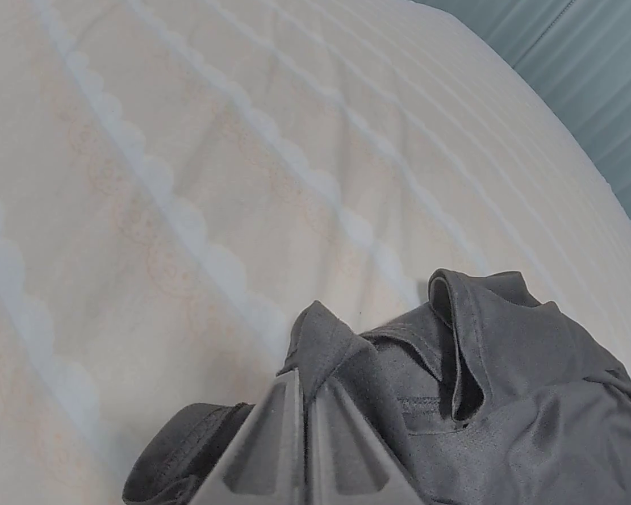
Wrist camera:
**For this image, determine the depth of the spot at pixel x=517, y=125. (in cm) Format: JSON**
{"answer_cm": 42.7}

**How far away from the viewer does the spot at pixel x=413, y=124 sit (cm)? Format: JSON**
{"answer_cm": 24.9}

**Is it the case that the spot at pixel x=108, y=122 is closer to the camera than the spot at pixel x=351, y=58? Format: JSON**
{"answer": true}

